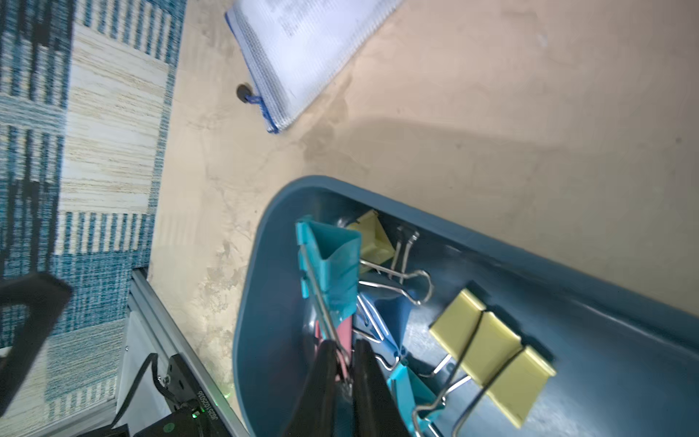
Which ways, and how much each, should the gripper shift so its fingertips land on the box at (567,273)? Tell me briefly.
About 0.064 m right, 0.042 m up and 0.006 m back.

